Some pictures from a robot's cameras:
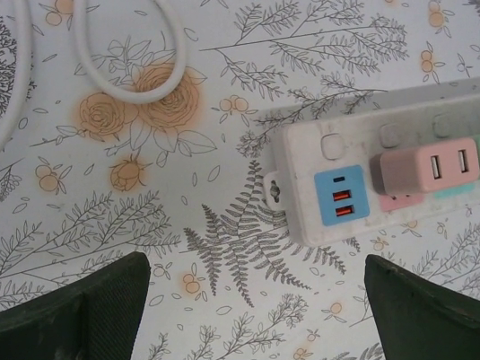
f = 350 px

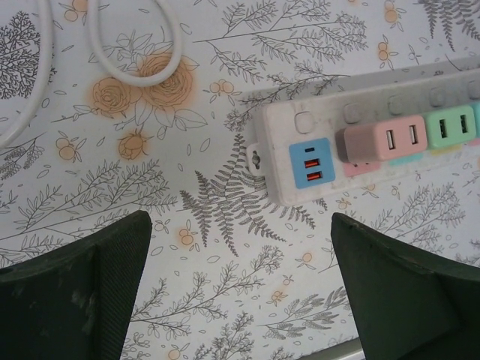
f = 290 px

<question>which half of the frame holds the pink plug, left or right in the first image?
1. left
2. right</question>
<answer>2. right</answer>
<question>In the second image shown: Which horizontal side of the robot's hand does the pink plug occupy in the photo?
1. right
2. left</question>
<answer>1. right</answer>
